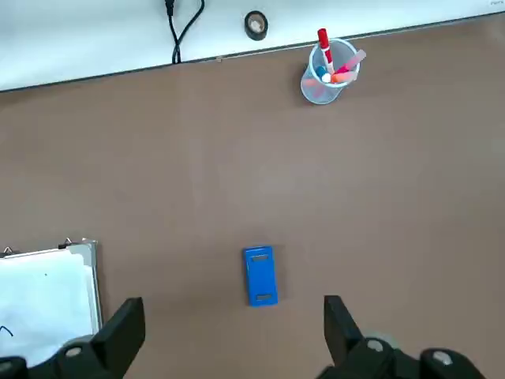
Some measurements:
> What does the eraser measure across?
5.9 cm wide.
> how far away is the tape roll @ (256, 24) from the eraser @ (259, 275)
50.9 cm or so.
